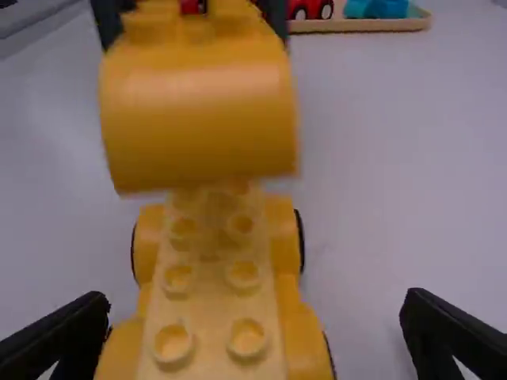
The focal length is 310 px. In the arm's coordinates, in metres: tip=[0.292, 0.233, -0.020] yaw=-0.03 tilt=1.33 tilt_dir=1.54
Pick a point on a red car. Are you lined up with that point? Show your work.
Red car: at (299, 13)
Going straight down, the gripper lands at: (256, 307)
Offset right in the picture ≈ 0.055 m
Offset up in the picture ≈ 0.377 m
Picture right, in the arm's axes = (cos(yaw), sin(yaw)) = (cos(-0.03), sin(-0.03)) = (1.000, -0.030)
Picture up, in the arm's axes = (-sin(yaw), cos(yaw)) = (0.030, 1.000)
Move = offset right × picture right + offset up × picture up = 0.055 × (1.000, -0.030) + 0.377 × (0.030, 1.000) = (0.066, 0.375) m
Goal = tip + move = (0.292, 0.233) + (0.066, 0.375) = (0.358, 0.608) m
Distance to move = √(0.066² + 0.375²) = 0.381 m
Lined up (within 0.02 m)? 0.381 ≥ 0.02, so no
